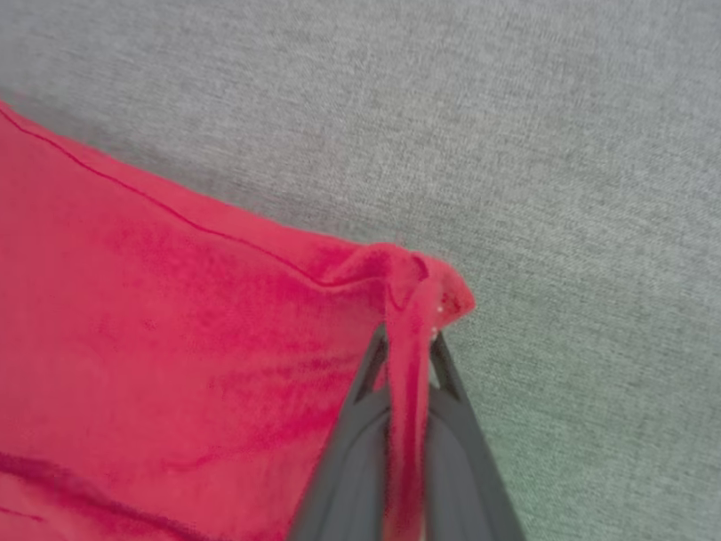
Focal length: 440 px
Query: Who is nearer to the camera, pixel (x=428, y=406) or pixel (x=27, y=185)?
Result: It's pixel (x=428, y=406).
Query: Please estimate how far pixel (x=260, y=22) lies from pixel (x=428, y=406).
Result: It's about 6.0 in.
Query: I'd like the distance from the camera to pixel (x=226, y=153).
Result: Maybe 6.2 in.
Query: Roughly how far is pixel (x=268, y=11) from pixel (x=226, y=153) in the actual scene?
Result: Around 2.3 in, point to point.
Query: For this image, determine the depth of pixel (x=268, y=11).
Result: It's about 6.5 in away.
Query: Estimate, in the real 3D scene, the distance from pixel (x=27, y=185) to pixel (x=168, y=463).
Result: About 4.0 in.
